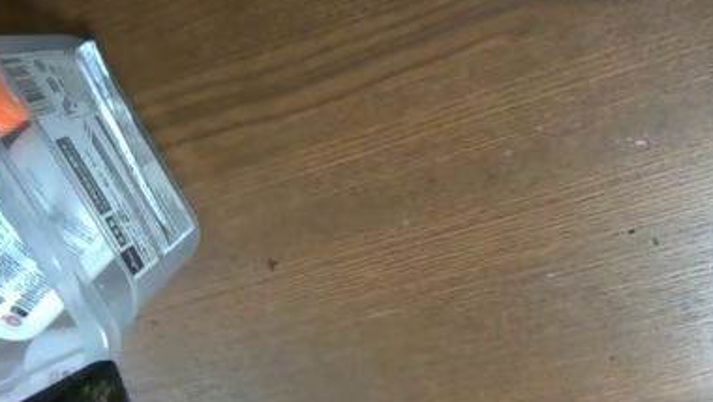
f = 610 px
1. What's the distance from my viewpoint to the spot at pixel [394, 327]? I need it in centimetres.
It's about 30 cm away.
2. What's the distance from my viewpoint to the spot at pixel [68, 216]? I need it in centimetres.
It's about 22 cm away.
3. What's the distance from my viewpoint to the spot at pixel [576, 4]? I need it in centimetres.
It's about 23 cm away.
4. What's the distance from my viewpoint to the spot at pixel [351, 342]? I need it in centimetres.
It's about 31 cm away.
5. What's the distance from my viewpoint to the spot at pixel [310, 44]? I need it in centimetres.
It's about 26 cm away.
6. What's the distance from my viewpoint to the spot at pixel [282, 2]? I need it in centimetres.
It's about 26 cm away.
